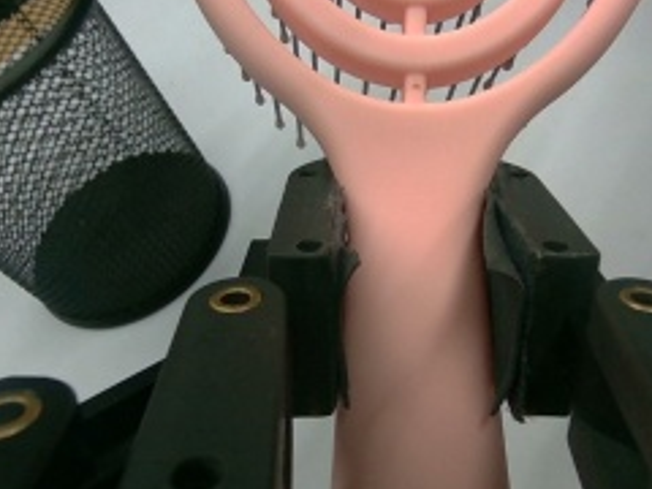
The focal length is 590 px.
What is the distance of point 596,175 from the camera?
19.3 centimetres

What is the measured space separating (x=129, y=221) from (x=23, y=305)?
7.3 centimetres

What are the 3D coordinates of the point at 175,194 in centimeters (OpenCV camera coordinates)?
(-5.3, -1.8, 21.1)

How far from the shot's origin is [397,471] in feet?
0.243

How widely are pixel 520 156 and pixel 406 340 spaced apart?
0.151 m

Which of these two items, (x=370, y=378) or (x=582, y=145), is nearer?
(x=370, y=378)

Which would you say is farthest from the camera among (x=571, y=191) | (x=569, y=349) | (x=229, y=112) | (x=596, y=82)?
(x=229, y=112)

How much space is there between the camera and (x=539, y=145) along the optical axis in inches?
8.14

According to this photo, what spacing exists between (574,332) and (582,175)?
14.5cm

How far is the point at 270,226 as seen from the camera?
0.223m

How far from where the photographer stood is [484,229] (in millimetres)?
76

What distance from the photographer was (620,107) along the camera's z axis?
8.12 inches

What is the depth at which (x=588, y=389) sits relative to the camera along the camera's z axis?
0.066 meters

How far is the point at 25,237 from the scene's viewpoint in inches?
7.27

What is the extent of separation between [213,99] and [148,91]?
8.8 centimetres

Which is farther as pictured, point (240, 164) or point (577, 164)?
point (240, 164)

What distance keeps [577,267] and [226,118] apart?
22.6 cm

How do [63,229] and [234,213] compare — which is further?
[234,213]

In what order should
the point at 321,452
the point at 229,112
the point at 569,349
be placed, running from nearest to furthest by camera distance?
1. the point at 569,349
2. the point at 321,452
3. the point at 229,112

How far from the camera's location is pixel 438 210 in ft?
0.251

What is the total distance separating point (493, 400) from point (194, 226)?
0.161 meters

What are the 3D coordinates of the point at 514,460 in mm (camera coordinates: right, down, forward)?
(49, 56, 151)

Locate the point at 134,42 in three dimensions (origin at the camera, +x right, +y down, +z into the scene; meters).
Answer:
(-0.106, -0.113, 0.332)
